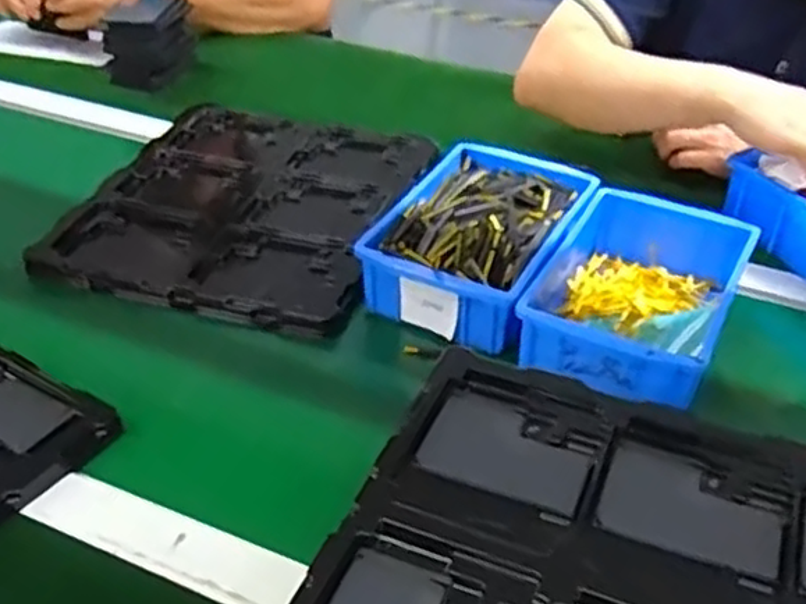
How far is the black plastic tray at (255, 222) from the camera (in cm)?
80.4
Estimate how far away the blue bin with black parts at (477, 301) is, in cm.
71.2
